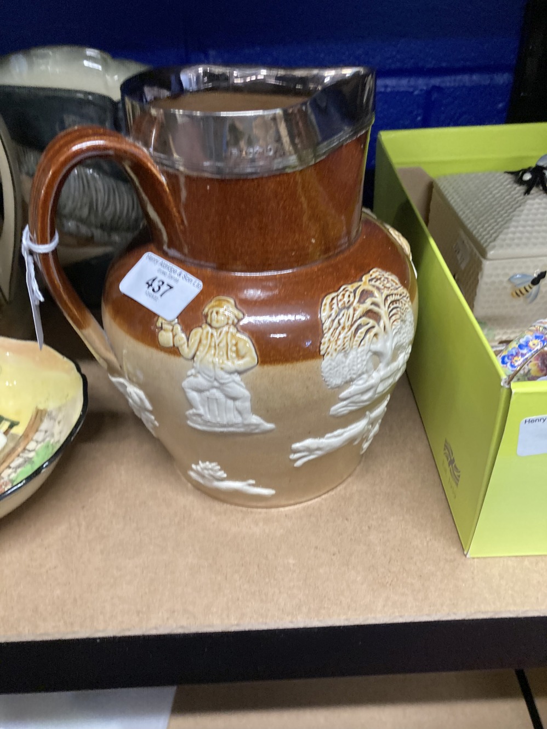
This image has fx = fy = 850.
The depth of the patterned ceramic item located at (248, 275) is 43.8 cm.
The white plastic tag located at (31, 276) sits 45.2 cm from the camera.
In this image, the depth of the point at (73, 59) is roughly 56.3 cm.
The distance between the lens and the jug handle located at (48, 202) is 42.5 cm.
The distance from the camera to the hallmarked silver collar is 39.5 cm.
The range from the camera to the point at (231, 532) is 51.7 cm.
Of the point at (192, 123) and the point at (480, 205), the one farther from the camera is the point at (480, 205).
